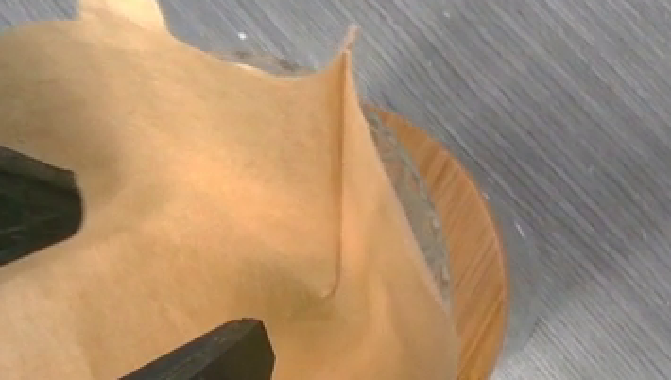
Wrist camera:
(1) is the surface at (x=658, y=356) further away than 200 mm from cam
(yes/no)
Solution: yes
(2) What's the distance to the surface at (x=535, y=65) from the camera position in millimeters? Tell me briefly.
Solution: It's roughly 343 mm from the lens.
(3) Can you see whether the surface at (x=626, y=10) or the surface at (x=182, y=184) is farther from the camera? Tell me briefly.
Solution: The surface at (x=626, y=10), I'd say.
